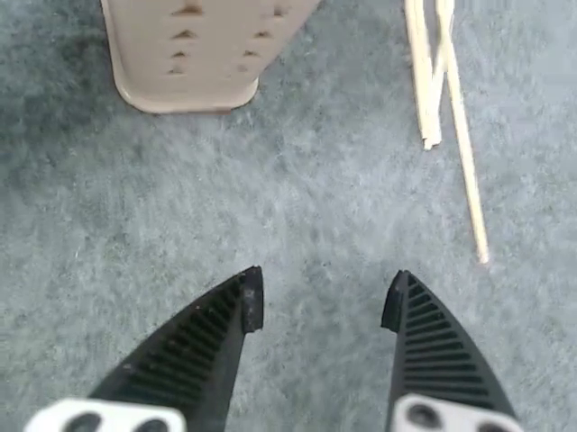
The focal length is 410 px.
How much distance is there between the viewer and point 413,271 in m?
0.251

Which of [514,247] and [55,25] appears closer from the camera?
[55,25]

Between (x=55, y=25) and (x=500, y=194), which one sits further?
(x=500, y=194)

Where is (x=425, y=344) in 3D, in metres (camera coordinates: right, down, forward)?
(0.033, 0.031, 0.097)

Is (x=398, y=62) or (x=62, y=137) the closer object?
(x=62, y=137)

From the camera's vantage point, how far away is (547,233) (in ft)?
0.965

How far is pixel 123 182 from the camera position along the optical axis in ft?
0.659

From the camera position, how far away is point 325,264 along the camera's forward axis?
0.764 feet

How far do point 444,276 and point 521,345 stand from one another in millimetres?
80

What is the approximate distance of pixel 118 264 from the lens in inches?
7.72

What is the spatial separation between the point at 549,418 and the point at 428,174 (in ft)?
0.640

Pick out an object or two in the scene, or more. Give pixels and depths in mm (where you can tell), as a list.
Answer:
- basket [195,54]
- loose chopsticks [458,102]: 277 mm

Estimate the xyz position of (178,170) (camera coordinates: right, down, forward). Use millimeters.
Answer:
(-54, -22, 210)

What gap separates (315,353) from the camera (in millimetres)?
227

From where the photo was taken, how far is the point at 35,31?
198 millimetres

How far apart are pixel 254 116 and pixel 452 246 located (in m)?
0.149

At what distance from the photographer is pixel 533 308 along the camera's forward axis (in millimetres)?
285
